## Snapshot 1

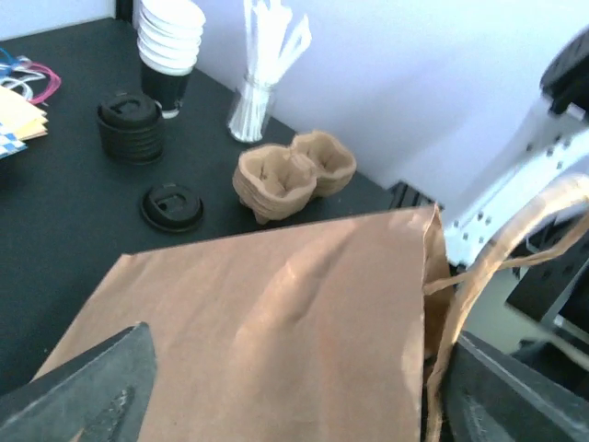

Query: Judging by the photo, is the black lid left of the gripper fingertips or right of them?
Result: Left.
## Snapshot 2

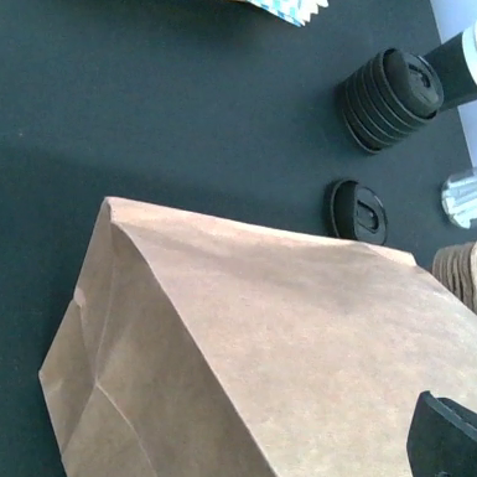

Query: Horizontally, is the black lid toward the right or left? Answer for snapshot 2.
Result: Right.
